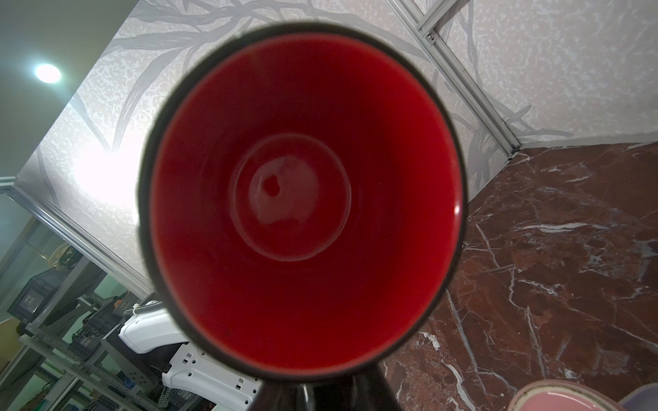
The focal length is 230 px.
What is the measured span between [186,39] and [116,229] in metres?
0.531

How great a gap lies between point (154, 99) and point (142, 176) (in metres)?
0.731

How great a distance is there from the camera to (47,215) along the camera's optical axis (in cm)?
62.6

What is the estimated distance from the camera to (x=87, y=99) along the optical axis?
0.602 metres

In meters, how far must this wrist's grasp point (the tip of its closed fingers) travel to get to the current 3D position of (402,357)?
0.461

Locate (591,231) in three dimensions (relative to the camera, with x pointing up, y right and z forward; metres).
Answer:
(-0.034, 0.416, 0.355)

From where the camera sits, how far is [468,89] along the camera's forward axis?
2.025 feet

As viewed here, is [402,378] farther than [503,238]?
No

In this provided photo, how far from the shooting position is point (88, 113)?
60.8 cm

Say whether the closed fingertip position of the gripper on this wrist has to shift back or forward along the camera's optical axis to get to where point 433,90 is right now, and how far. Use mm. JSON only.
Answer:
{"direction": "back", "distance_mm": 30}

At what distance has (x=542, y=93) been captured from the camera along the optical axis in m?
0.497

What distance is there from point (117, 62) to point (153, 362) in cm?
66.7

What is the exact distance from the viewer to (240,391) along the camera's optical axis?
0.396 meters

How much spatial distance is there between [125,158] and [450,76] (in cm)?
90.7

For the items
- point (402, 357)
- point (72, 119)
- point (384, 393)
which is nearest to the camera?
point (384, 393)

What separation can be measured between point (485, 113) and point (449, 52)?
18.2 cm

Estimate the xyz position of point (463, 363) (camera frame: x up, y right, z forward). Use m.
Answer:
(-0.232, 0.227, 0.366)

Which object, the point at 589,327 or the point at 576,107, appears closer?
the point at 589,327

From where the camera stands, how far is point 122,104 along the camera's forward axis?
23.99 inches

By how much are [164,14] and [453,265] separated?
80.9 centimetres

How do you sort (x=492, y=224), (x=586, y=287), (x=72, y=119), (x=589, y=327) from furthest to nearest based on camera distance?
(x=72, y=119) → (x=492, y=224) → (x=586, y=287) → (x=589, y=327)

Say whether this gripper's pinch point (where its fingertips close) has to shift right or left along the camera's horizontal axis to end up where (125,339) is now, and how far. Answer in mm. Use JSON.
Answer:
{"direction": "left", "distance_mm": 293}

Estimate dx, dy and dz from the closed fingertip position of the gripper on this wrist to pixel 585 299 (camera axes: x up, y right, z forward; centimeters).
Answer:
(-6.4, 35.3, 21.2)

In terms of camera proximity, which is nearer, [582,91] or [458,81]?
[582,91]

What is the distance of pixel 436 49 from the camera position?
0.597 meters

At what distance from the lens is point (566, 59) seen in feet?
1.373

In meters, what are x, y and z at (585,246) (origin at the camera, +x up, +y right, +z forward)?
(-0.055, 0.399, 0.347)
